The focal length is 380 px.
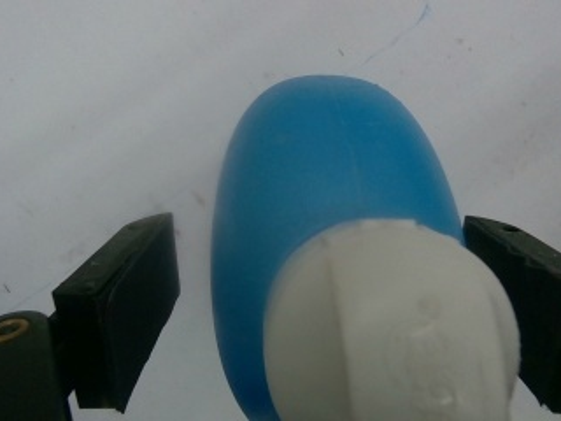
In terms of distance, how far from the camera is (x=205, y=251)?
0.760 feet

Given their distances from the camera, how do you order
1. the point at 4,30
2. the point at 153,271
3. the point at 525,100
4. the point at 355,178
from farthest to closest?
the point at 525,100 → the point at 4,30 → the point at 153,271 → the point at 355,178

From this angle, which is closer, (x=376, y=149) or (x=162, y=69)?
(x=376, y=149)

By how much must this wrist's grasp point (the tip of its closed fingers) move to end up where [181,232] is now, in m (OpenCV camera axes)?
(-0.069, 0.006, 0.118)

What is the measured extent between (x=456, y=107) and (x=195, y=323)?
0.212 metres

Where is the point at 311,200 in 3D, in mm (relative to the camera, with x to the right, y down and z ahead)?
(5, -2, 59)

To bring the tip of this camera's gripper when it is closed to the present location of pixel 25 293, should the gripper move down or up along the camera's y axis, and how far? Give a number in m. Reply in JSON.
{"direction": "down", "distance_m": 0.042}

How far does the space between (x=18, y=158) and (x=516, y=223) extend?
0.312 metres

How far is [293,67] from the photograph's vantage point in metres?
0.233

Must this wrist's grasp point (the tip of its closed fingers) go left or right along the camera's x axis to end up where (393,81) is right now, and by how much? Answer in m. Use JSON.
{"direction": "right", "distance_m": 0.061}

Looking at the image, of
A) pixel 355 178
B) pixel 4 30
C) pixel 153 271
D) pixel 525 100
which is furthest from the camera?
pixel 525 100

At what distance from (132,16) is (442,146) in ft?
0.676

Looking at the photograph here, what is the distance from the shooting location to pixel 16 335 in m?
0.062

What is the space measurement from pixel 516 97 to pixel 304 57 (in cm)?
13.9

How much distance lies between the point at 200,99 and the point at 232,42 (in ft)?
0.128

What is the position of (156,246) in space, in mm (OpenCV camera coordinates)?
(-30, 9, 93)

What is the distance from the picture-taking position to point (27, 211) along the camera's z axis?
22.5 centimetres

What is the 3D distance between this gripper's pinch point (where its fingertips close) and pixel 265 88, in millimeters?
146

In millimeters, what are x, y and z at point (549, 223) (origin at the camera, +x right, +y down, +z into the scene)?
(176, 9, 247)

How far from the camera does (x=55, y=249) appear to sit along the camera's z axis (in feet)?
0.745

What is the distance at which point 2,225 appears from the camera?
0.225 m

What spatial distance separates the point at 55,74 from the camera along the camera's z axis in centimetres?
22.4

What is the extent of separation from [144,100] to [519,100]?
0.236 m

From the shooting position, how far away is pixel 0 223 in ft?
0.737

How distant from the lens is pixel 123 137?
0.747 feet

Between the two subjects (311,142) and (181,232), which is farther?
(181,232)
